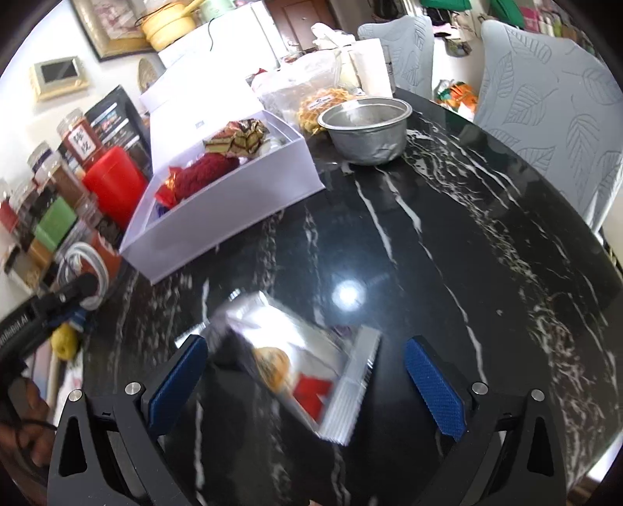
1. Let me know whether the spot at (113, 283) is farther from the camera than 660 millimeters. Return JSON.
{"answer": false}
2. What's the camera's distance to the spot at (319, 320)? [mm] Return JSON.
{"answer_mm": 150}
3. Next: the spot at (290, 418) or the spot at (218, 305), which is closer to the camera? Return JSON.
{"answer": "spot at (290, 418)"}
4. Estimate the distance from the camera to the spot at (157, 189). [mm] Return JSON.
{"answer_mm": 331}
